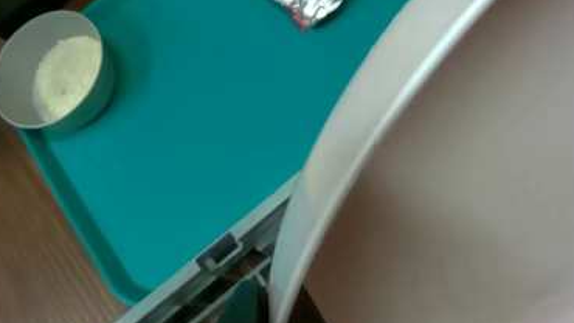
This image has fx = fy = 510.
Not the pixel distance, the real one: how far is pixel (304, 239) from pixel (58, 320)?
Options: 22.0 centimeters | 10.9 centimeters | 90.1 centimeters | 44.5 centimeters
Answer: 44.5 centimeters
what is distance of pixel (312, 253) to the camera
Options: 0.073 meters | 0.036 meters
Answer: 0.073 meters
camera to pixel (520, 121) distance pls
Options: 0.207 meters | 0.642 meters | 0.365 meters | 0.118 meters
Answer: 0.118 meters
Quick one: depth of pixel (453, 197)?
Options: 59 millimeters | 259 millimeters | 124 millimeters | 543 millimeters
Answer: 124 millimeters
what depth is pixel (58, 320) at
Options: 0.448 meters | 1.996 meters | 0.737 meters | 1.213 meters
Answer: 0.448 meters
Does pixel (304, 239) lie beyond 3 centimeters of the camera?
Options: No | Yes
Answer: Yes
